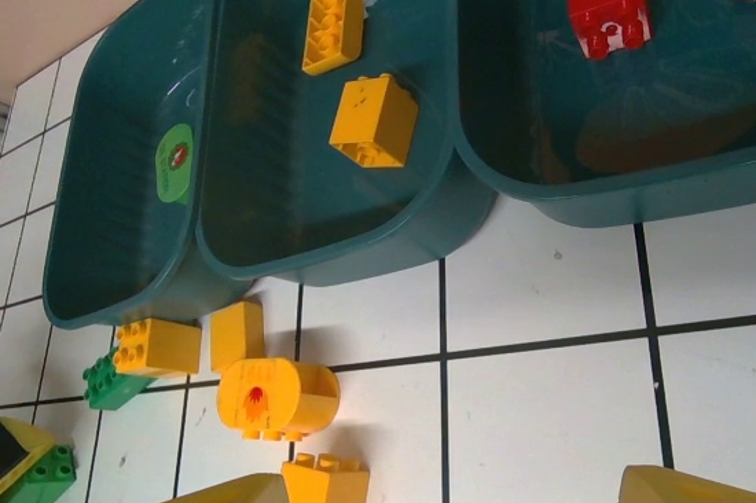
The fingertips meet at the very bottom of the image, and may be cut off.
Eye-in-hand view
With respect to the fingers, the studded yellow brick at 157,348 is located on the left.
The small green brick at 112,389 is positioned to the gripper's left.
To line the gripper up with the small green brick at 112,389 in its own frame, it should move 23.2 cm to the left and 15.3 cm down.
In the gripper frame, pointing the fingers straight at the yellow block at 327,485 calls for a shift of 5.4 cm to the left and 11.8 cm down.
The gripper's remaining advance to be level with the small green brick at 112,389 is 24.0 cm.
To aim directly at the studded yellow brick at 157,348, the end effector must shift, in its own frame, down.
